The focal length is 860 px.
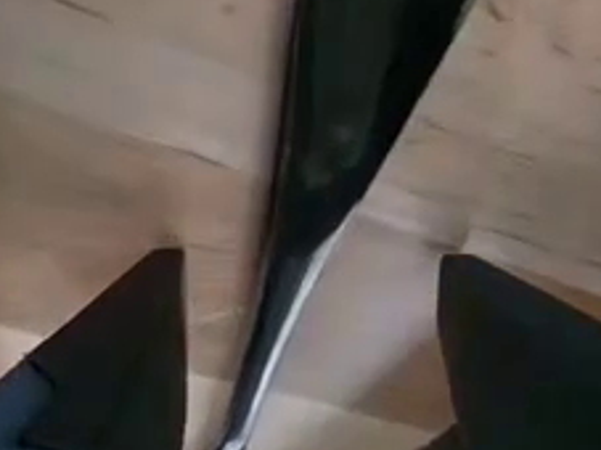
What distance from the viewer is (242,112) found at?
0.299ft

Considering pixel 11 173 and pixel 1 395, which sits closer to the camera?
pixel 1 395

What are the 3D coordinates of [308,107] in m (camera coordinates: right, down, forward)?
(0.001, -0.012, 0.089)

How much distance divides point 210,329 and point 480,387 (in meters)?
0.044

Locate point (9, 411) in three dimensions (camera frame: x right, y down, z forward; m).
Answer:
(-0.022, 0.014, 0.065)

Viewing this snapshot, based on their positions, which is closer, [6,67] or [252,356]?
[6,67]

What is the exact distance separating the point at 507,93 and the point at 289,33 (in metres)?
0.024

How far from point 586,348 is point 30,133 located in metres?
0.060

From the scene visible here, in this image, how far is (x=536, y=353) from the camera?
82mm

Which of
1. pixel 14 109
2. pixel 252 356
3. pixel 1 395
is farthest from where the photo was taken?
pixel 252 356

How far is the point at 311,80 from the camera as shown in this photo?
3.40 inches

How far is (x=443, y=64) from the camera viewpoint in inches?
3.44

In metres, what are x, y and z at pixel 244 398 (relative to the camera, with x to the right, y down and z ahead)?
(-0.009, 0.027, 0.137)

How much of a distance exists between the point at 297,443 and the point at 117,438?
92 millimetres

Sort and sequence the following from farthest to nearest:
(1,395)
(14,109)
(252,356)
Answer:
(252,356) → (14,109) → (1,395)

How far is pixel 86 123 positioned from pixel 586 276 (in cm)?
6.9

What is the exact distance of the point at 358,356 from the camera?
5.18 inches

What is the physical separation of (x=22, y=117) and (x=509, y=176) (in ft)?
0.182

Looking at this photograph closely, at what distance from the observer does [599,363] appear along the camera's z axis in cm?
7.8

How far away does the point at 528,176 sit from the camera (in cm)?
10.1

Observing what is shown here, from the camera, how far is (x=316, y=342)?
0.421 ft

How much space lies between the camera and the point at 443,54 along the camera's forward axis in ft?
0.279
